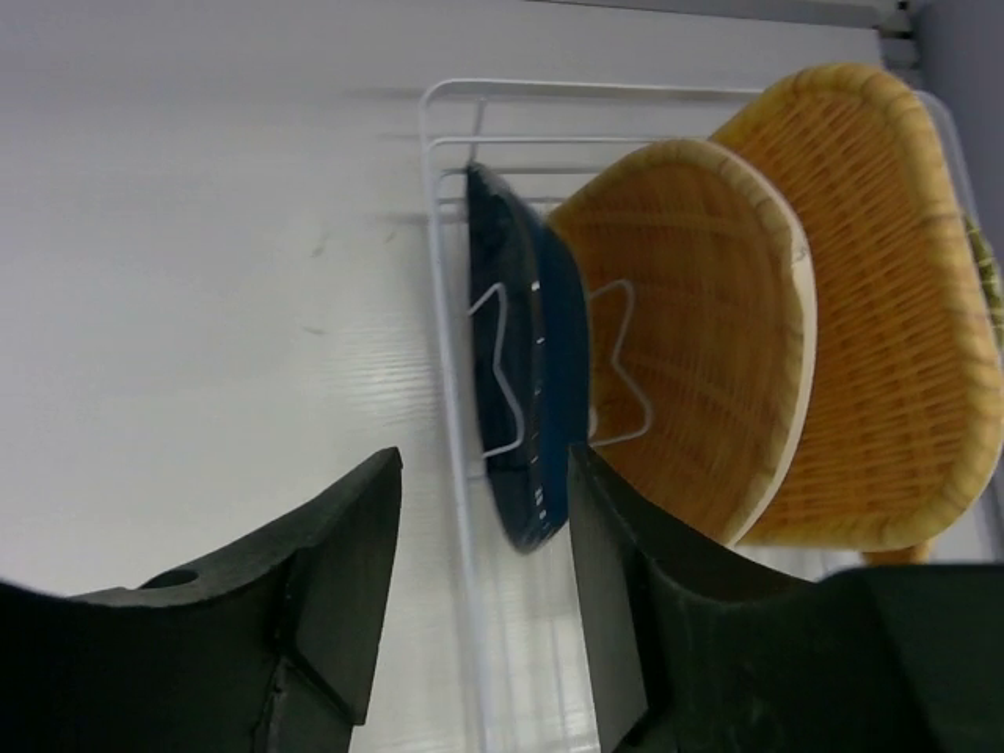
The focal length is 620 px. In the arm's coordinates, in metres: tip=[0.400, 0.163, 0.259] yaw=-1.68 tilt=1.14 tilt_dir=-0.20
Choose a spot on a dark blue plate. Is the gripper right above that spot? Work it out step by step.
Dark blue plate: pixel (526, 392)
Going straight down, the gripper lands at: (426, 509)
Error right in the image ≈ 0.033 m
Error up in the image ≈ 0.041 m
Image right, in the arm's axes = (cos(yaw), sin(yaw)) = (cos(-1.68), sin(-1.68)) = (-0.109, -0.994)
Image up, in the arm's axes = (-sin(yaw), cos(yaw)) = (0.994, -0.109)
Move = error right × image right + error up × image up = 0.033 × (-0.109, -0.994) + 0.041 × (0.994, -0.109) = (0.037, -0.037) m
Goal = tip + move = (0.400, 0.163) + (0.037, -0.037) = (0.437, 0.126) m
Distance to move = √(0.037² + (-0.037)²) = 0.052 m
Lined up (within 0.02 m)? 0.052 ≥ 0.02, so no
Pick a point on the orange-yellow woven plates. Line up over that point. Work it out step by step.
Orange-yellow woven plates: pixel (691, 345)
Going straight down, the gripper lands at: (426, 509)
Error right in the image ≈ 0.118 m
Error up in the image ≈ 0.070 m
Image right, in the arm's axes = (cos(yaw), sin(yaw)) = (cos(-1.68), sin(-1.68)) = (-0.109, -0.994)
Image up, in the arm's axes = (-sin(yaw), cos(yaw)) = (0.994, -0.109)
Move = error right × image right + error up × image up = 0.118 × (-0.109, -0.994) + 0.070 × (0.994, -0.109) = (0.057, -0.125) m
Goal = tip + move = (0.400, 0.163) + (0.057, -0.125) = (0.457, 0.038) m
Distance to move = √(0.057² + (-0.125)²) = 0.137 m
Lined up before the move (within 0.02 m)? 0.137 ≥ 0.02, so no
